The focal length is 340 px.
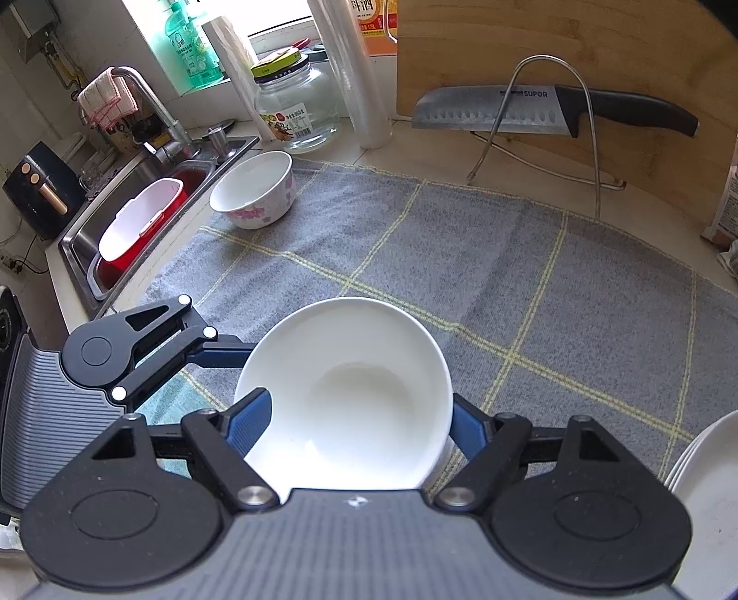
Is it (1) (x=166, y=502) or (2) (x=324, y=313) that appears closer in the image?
(1) (x=166, y=502)

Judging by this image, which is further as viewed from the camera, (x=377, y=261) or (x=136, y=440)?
(x=377, y=261)

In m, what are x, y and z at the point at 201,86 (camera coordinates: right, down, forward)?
(-0.371, -0.552, 0.624)

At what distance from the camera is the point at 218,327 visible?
0.32 m

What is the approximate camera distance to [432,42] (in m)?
0.26

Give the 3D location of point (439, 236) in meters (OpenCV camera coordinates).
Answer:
(0.076, -0.075, 0.305)

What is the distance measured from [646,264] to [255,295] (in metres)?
0.38

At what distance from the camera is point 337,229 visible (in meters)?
0.34

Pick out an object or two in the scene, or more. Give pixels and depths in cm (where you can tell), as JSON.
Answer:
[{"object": "plain white bowl", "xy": [351, 383], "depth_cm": 16.3}, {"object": "grey checked mat", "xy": [485, 259], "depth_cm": 27.8}, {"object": "knife", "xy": [508, 111], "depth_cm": 25.5}, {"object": "flowered bowl", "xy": [254, 189]}]

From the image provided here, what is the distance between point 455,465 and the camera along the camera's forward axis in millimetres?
187

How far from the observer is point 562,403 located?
0.655ft

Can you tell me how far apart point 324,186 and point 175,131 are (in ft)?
1.49

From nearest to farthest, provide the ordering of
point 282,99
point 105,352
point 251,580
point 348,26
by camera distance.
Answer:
point 251,580 < point 105,352 < point 348,26 < point 282,99

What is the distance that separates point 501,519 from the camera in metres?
0.05

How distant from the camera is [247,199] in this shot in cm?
40.7

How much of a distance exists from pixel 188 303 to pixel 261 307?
0.14 metres

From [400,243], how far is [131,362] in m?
0.25

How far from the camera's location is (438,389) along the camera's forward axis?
0.435ft
